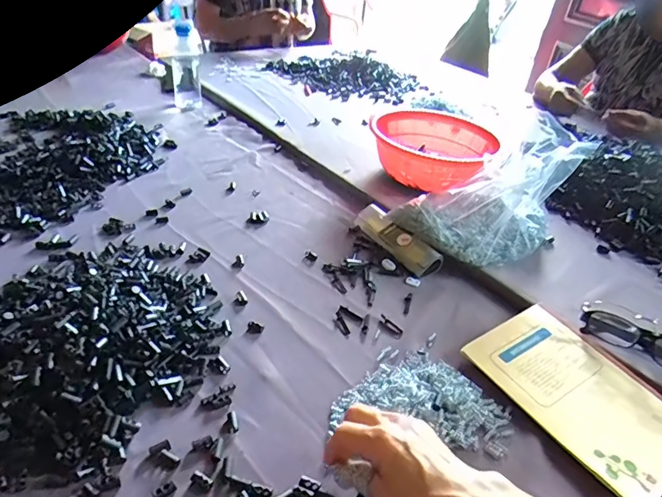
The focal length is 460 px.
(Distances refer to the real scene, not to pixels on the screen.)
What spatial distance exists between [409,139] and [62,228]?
0.668m

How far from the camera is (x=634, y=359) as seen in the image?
0.528m

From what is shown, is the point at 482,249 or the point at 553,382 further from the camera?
the point at 482,249

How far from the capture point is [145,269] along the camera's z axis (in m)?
0.586

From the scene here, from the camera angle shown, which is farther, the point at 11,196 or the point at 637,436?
the point at 11,196

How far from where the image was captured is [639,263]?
70.0 cm

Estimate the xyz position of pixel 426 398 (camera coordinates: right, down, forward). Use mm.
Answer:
(96, 151, 460)

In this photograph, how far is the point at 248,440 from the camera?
41.9 cm

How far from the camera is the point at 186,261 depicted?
0.621 meters

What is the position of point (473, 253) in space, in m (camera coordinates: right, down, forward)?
(0.203, 0.007, 0.653)

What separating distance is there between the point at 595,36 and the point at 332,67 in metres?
0.887

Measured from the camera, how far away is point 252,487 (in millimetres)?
379

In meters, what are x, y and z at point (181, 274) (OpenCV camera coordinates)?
(-0.195, 0.034, 0.594)

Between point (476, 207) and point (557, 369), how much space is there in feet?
0.927

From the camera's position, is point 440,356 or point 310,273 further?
point 310,273

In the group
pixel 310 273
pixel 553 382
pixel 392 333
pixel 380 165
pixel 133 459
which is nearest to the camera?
pixel 133 459

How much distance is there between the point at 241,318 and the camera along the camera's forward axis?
0.546 m

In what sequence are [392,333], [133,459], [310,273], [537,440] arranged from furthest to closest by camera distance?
[310,273] → [392,333] → [537,440] → [133,459]

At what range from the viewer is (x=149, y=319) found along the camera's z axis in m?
0.477

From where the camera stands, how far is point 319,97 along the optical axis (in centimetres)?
124.3

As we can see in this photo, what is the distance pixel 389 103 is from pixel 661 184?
69.0 cm

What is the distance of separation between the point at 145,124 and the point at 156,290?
1.990 ft

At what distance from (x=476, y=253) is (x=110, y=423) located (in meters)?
0.495
